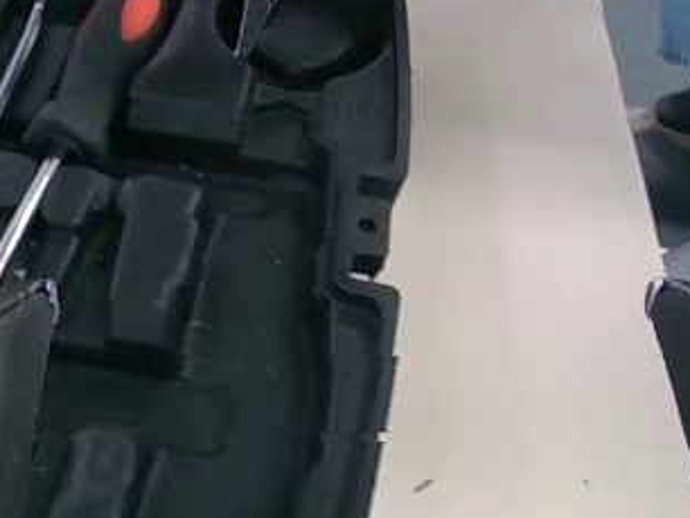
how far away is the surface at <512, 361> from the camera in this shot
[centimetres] 24.9cm
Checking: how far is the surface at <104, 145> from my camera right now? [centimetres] 25.0cm
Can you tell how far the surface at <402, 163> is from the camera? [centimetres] 25.1cm
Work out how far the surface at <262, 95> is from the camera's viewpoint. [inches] 10.8in
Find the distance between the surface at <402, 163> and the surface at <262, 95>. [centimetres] 5.3cm
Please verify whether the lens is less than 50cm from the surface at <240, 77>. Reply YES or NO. YES
